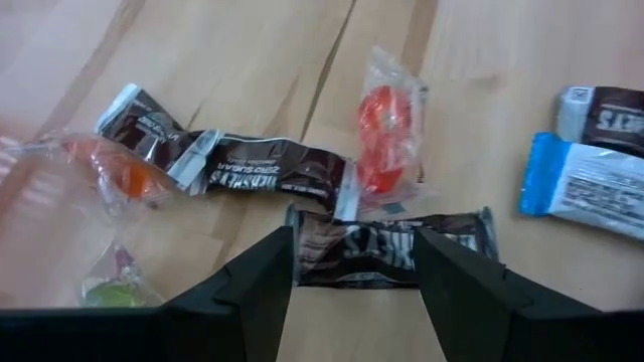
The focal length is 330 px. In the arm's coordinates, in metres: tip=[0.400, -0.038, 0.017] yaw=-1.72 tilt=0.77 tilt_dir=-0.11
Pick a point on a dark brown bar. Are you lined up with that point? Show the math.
Dark brown bar: pixel (387, 246)
Spot straight below the gripper: (353, 247)
Error right in the image ~ 0.012 m
Error up in the image ~ 0.001 m
Image right, in the arm's axes = (cos(yaw), sin(yaw)) = (cos(-1.72), sin(-1.72)) = (-0.149, -0.989)
Image up, in the arm's axes = (-sin(yaw), cos(yaw)) = (0.989, -0.149)
Move = error right * image right + error up * image up = 0.012 * (-0.149, -0.989) + 0.001 * (0.989, -0.149) = (-0.001, -0.012) m
Target = tip + move = (0.400, -0.038) + (-0.001, -0.012) = (0.399, -0.050) m
Distance to move = sqrt((-0.001)**2 + (-0.012)**2) = 0.012 m
Lined up (within 0.02 m)? 0.012 < 0.02, so yes
